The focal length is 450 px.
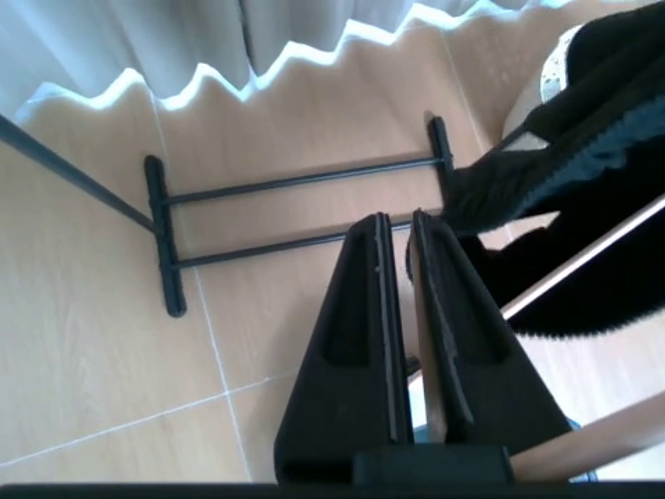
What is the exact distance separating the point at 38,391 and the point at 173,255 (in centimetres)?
44.5

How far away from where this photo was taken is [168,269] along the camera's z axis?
1205 millimetres

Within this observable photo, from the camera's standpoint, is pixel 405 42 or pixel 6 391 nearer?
pixel 6 391

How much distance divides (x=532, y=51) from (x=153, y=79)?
1.170 metres

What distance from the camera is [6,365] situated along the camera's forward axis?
3.773ft

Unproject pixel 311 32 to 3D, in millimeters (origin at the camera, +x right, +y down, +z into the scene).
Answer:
(-55, -598, 1255)

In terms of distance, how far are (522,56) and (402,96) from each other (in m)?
0.441

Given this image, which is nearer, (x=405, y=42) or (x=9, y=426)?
(x=9, y=426)

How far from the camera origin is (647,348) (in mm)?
1260

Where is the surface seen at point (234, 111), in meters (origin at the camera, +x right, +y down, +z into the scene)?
(-0.276, -0.399, 1.334)

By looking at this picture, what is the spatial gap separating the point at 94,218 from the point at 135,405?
49.7cm

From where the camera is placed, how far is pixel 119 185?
1267 millimetres

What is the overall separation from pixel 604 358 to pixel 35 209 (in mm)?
1614

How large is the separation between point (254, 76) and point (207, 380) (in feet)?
2.829

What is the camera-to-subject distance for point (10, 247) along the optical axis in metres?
1.217

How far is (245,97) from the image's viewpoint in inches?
52.96

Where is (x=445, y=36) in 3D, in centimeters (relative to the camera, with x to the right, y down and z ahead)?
(36.6, -68.4, 142.8)

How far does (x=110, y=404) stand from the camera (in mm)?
1137

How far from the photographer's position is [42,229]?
1230 mm

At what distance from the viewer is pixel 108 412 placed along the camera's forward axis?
3.712 feet
